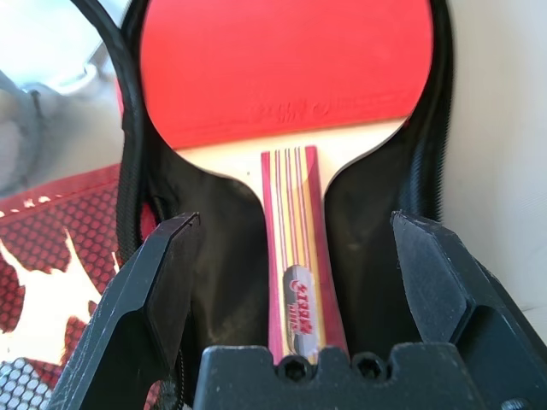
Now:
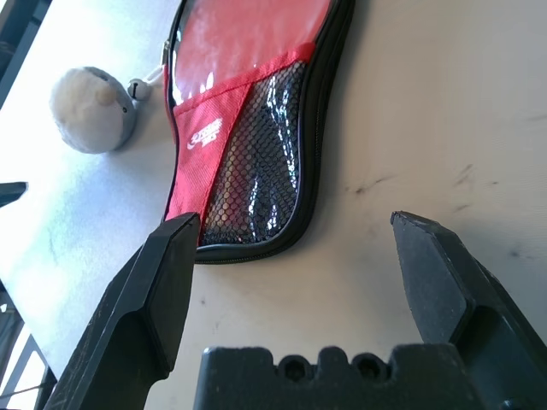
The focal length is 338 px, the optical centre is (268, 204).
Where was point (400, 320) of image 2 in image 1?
out of view
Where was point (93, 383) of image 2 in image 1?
on the gripper
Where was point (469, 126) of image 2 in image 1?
out of view
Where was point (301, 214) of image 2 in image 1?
hidden
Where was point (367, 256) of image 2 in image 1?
out of view
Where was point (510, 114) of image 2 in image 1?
out of view
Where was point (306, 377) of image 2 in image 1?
on the gripper
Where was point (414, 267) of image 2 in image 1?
on the gripper
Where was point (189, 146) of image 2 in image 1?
hidden
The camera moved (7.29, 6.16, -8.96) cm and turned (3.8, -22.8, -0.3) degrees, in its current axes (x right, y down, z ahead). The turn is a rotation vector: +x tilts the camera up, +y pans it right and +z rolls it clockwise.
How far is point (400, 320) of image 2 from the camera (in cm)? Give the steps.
In image 1: out of view, so can't triangulate
Depth by eye ≈ 14.2 cm
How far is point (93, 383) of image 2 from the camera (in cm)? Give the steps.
In image 1: it moves with the camera, so can't triangulate
Depth by eye ≈ 6.0 cm
